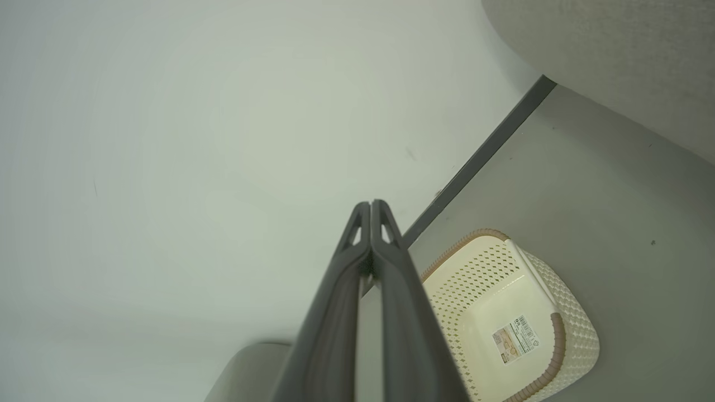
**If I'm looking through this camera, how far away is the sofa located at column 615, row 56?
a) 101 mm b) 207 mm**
b)

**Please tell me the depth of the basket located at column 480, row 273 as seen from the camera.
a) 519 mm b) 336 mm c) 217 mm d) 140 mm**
a)

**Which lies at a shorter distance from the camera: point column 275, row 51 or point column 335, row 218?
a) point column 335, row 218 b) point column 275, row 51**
b)

